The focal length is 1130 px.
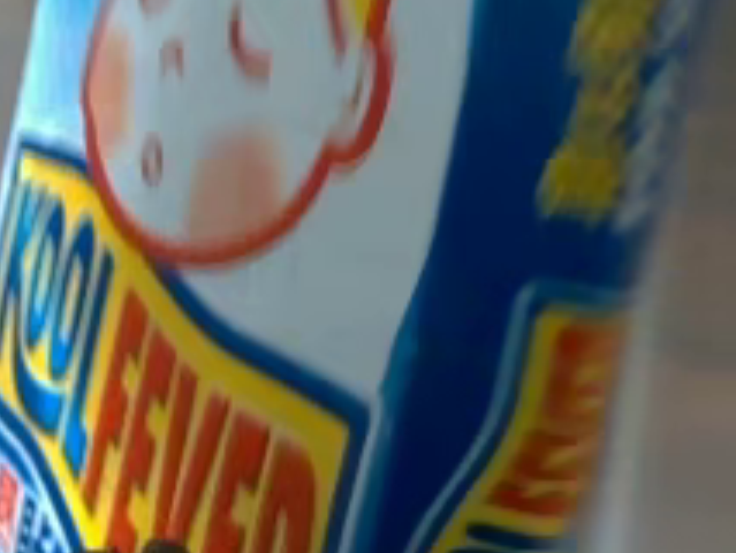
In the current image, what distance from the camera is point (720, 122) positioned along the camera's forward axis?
19.6cm

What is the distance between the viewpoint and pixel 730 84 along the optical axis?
196mm

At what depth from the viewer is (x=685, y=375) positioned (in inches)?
7.85

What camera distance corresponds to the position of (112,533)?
117 millimetres

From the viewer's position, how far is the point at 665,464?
200 mm
